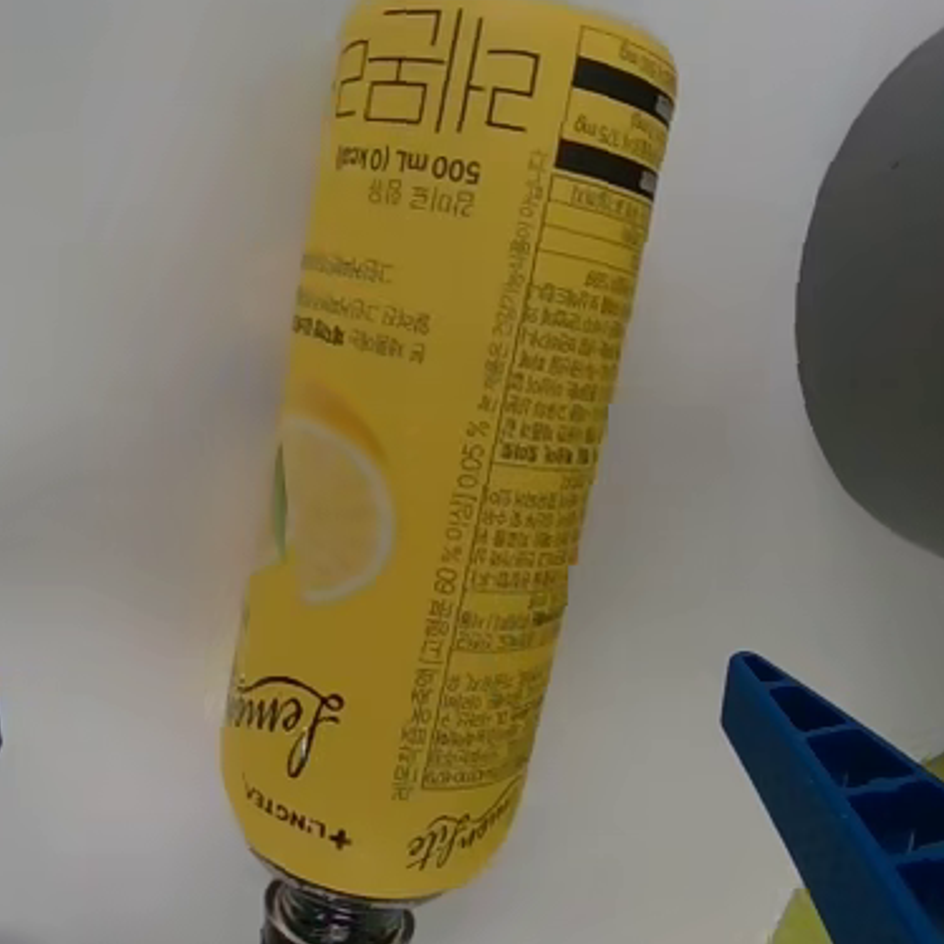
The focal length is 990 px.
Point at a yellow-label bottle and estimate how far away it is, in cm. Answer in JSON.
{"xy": [478, 233], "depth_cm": 16.1}
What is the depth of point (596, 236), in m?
0.166
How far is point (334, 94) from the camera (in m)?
0.179
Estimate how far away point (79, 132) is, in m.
0.197
